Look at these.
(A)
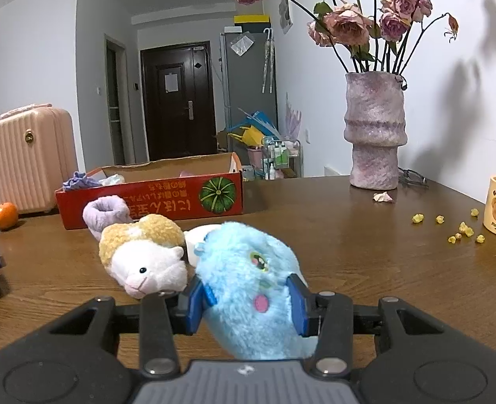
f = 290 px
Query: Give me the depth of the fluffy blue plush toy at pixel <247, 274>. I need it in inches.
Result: Around 4.8 in.
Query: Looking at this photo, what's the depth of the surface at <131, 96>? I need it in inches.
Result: Around 154.8 in.
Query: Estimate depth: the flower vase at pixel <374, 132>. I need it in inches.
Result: Around 20.3 in.
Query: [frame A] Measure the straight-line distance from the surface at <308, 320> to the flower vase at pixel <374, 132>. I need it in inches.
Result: Around 20.1 in.
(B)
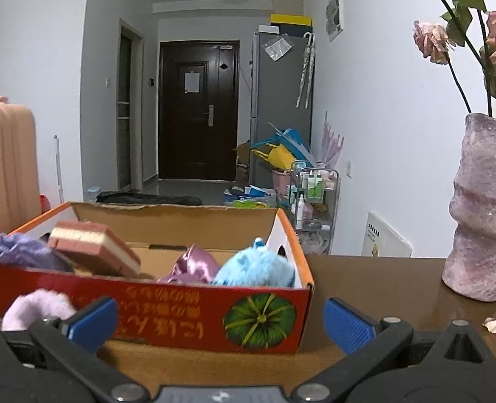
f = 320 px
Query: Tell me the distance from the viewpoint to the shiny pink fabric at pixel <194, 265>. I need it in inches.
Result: Around 11.9 in.
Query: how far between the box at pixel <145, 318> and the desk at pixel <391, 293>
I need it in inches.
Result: Around 11.7 in.
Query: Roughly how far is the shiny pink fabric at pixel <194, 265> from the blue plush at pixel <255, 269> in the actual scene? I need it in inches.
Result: Around 3.3 in.
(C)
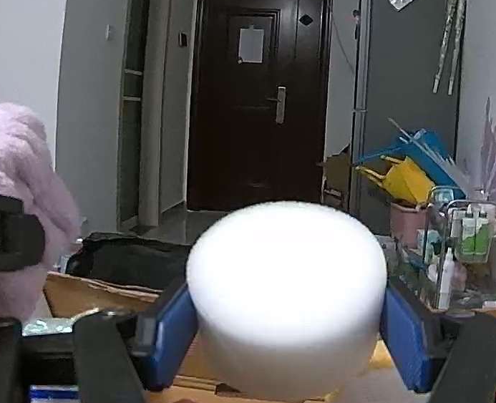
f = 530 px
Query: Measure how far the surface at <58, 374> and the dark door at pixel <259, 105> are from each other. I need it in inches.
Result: Around 177.9 in.
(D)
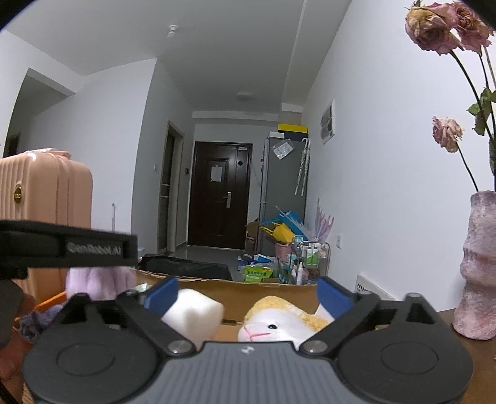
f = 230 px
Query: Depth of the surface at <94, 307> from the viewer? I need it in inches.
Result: Around 2.7 in.
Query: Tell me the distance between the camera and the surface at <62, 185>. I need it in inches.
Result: Around 9.6 in.
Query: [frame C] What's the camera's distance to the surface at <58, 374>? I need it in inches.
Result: Around 3.6 in.
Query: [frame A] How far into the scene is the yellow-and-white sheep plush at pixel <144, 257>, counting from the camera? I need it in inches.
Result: Around 9.8 in.
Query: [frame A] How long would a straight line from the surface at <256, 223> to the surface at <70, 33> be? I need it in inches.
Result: Around 117.3 in.
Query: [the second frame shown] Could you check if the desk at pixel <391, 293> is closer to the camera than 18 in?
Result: Yes.
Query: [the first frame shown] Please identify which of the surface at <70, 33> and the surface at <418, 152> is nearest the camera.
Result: The surface at <418, 152>.
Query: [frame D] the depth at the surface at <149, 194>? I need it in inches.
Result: Around 109.1 in.
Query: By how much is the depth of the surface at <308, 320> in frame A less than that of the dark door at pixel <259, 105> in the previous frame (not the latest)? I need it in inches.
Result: 174.5 in.
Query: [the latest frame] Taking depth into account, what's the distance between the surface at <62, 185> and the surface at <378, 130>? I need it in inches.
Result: Around 51.8 in.
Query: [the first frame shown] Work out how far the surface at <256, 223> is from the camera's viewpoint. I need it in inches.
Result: Around 17.1 in.
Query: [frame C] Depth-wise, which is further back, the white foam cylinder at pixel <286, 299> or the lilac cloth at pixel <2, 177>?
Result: The lilac cloth.
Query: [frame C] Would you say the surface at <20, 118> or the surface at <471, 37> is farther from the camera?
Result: The surface at <471, 37>.
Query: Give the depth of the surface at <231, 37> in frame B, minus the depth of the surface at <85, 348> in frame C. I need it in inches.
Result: 161.2 in.
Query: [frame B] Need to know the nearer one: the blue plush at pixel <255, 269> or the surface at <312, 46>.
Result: The blue plush at pixel <255, 269>.
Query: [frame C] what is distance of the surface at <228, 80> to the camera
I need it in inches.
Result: Around 178.3 in.
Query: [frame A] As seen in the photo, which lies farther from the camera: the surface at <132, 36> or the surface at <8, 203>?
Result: The surface at <132, 36>.
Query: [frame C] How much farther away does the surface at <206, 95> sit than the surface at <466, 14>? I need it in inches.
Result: Around 83.9 in.
